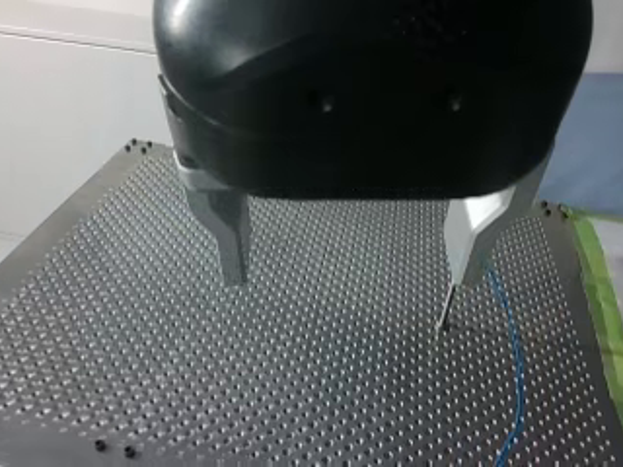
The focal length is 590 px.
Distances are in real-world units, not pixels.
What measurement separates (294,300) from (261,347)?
10.1 cm

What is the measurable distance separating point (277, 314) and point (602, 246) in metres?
0.57

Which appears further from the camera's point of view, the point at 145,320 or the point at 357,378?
the point at 145,320

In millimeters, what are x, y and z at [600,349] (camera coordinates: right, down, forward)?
(368, 148, 756)

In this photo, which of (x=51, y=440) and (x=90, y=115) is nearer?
(x=51, y=440)

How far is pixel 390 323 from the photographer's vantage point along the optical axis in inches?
29.86

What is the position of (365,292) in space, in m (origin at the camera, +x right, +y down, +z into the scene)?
(0.073, 0.082, 0.809)

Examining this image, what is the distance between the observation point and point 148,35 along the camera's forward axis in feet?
5.25

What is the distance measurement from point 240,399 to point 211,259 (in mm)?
261

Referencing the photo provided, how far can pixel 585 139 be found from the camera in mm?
1279

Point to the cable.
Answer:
[516, 360]

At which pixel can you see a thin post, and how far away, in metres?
(444, 314), 0.754 metres

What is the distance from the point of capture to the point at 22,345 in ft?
2.19

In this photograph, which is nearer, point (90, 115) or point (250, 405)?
point (250, 405)

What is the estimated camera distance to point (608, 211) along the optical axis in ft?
3.75

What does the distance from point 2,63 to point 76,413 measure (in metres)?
1.34

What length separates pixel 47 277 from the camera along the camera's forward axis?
775 mm

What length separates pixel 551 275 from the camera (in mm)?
886

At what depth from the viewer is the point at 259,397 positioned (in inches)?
25.06
